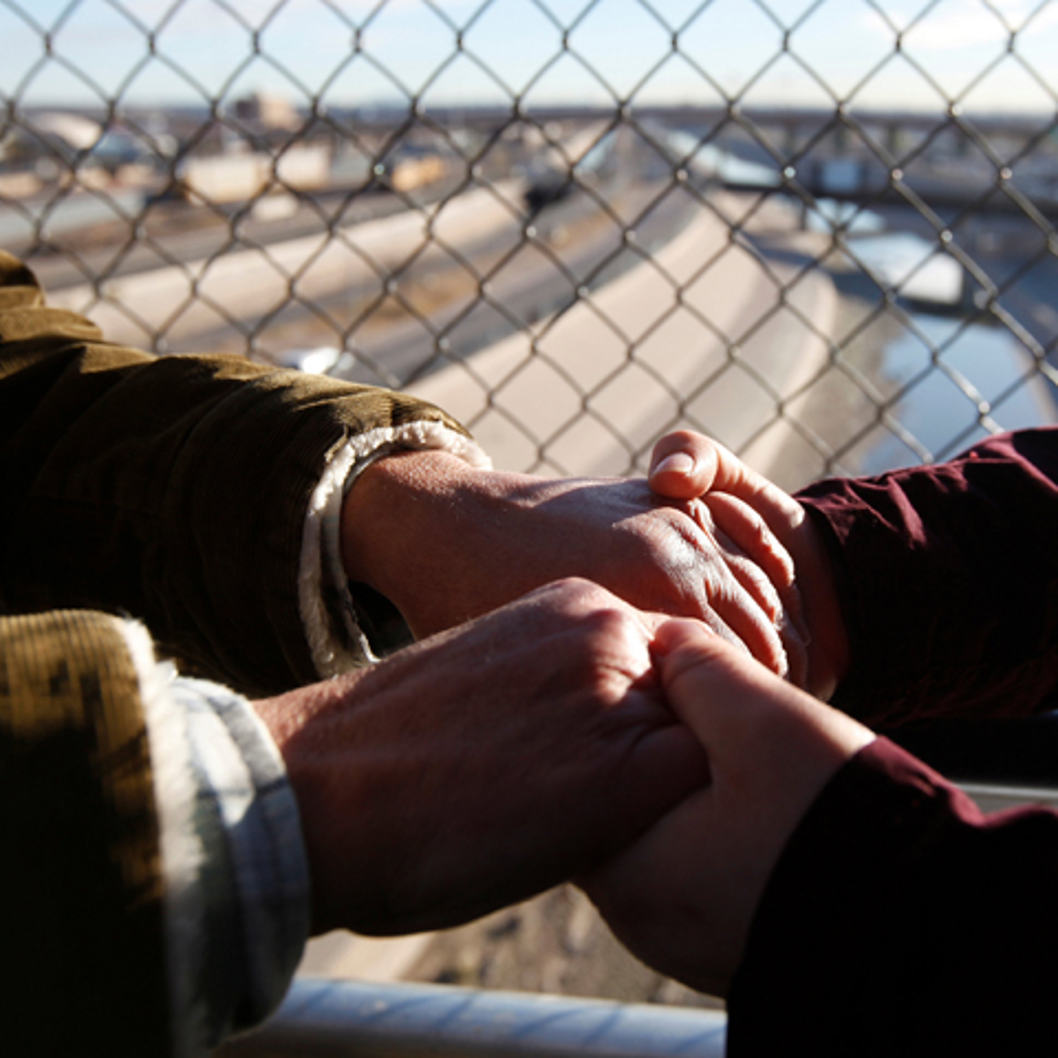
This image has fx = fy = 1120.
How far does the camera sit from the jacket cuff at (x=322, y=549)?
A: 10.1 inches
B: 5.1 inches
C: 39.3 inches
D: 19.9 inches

D

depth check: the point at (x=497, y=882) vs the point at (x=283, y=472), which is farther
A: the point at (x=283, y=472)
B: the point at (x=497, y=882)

A

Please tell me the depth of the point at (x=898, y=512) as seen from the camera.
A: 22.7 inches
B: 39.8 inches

A

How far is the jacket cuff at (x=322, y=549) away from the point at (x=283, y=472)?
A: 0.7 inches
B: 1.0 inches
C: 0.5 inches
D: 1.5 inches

D

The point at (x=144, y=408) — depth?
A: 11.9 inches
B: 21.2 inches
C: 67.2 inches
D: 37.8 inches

B

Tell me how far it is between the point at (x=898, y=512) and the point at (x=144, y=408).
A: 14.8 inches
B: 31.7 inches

A

